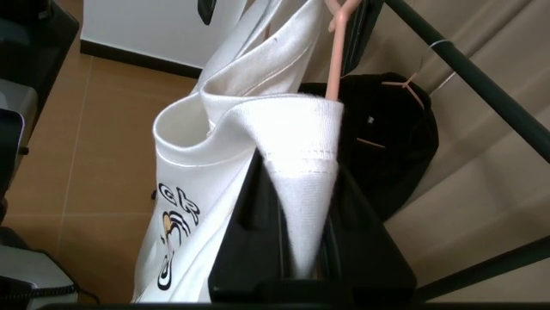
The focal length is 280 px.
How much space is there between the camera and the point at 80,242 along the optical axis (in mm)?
1058

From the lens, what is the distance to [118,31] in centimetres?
162.6

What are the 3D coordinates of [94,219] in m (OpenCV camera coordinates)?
(-0.738, 0.265, 1.138)

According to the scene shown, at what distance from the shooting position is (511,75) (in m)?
0.487

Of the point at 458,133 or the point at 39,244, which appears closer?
the point at 458,133

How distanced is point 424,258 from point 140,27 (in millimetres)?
1814

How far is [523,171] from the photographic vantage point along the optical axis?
0.503 metres

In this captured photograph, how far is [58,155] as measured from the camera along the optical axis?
48.12 inches

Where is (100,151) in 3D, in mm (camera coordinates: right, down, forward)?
(-838, -17, 1333)

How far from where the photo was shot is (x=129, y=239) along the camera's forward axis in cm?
116.2

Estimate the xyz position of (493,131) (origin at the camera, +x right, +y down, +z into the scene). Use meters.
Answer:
(0.439, -0.048, 0.534)

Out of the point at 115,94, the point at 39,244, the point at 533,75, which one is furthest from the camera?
the point at 115,94

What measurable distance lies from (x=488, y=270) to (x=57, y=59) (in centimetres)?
71.5

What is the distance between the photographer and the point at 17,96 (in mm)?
356

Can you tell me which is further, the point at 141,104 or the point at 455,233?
the point at 141,104

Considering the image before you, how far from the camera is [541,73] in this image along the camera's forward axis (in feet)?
1.492

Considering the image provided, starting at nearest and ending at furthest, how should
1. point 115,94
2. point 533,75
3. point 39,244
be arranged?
1. point 533,75
2. point 39,244
3. point 115,94

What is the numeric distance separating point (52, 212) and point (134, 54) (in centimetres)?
108.6

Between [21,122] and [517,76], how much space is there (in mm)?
778

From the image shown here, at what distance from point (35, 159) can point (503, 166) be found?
1591 millimetres

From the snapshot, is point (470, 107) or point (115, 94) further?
point (115, 94)

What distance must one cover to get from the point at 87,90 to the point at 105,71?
21.0cm

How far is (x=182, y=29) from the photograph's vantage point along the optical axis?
65.36 inches
